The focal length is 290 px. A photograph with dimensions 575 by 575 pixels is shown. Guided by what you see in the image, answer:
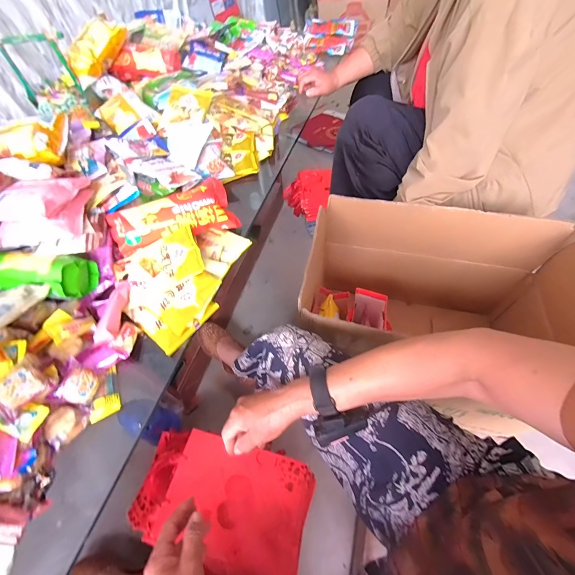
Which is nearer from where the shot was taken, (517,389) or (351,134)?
(517,389)

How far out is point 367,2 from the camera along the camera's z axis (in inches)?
67.86

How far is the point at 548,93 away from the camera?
0.546 metres

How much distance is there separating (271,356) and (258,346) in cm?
5.7

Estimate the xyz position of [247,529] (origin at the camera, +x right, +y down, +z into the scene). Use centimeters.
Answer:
(-7.9, 47.7, 57.6)

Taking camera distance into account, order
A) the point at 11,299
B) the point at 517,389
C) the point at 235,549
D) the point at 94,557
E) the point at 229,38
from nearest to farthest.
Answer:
the point at 517,389 → the point at 11,299 → the point at 235,549 → the point at 94,557 → the point at 229,38

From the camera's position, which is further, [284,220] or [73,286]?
[284,220]

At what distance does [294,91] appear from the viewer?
91.2 cm

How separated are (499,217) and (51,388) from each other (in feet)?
2.813

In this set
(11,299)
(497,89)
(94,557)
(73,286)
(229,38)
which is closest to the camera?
(11,299)

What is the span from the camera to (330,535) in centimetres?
69.6

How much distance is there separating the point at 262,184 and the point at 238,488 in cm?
94.8

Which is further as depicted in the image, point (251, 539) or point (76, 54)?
point (76, 54)

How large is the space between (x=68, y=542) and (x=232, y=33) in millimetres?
1463

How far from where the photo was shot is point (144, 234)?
19.87 inches

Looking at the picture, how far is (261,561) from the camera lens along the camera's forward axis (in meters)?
0.552

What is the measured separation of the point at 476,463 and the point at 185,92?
0.913m

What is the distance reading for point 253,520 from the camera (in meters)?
0.580

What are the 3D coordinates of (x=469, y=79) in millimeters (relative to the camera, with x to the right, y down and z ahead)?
(315, -361, 506)

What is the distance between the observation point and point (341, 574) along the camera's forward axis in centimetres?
64.3

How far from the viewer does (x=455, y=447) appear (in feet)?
1.267

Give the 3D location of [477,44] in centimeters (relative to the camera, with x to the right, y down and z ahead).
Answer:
(31.1, -39.7, 47.7)

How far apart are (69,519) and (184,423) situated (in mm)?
421
